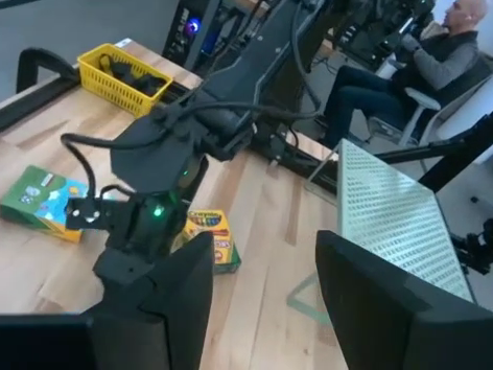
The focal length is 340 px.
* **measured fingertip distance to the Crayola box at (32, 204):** 39 cm.
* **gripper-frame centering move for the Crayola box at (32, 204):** Left: 26 cm, then down: 10 cm.
